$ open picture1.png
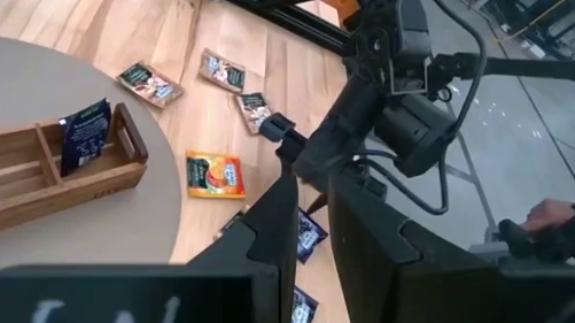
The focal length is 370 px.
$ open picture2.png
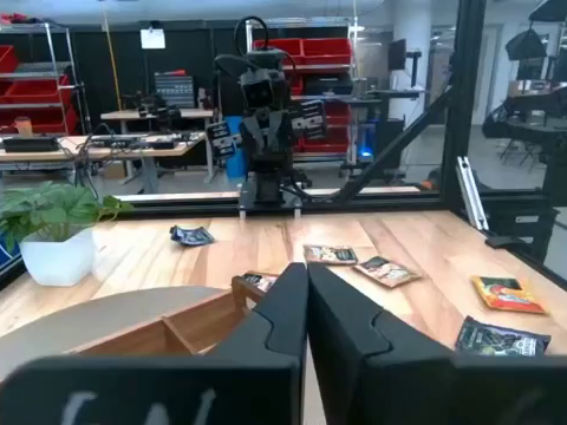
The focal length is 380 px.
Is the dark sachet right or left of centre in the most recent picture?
Right.
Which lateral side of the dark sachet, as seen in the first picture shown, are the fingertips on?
Right.
